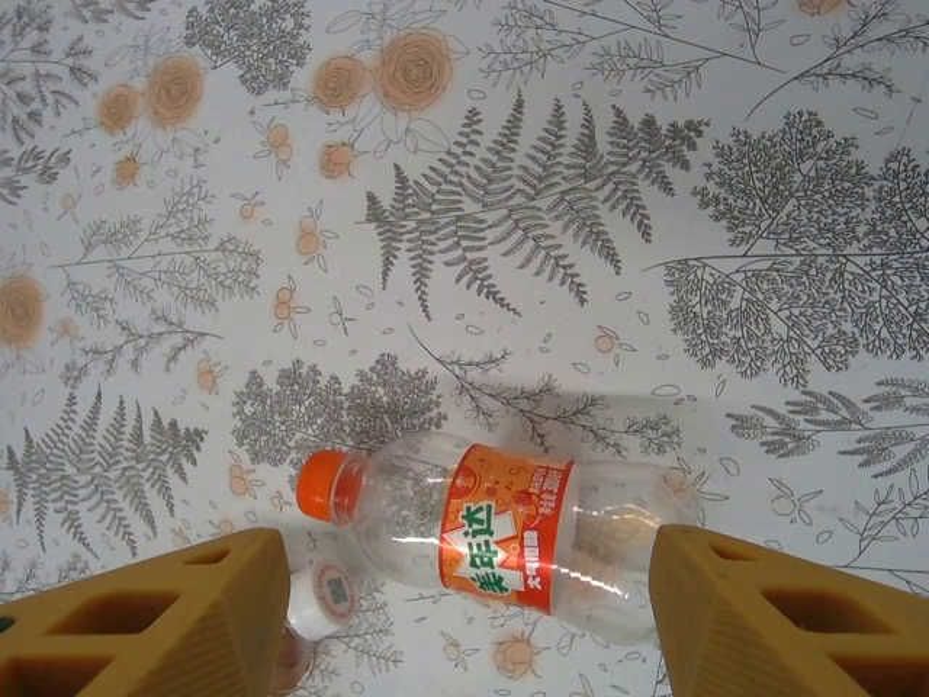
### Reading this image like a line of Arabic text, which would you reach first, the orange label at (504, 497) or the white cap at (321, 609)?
the orange label

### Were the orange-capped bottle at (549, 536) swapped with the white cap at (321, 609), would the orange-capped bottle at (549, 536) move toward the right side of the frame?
no

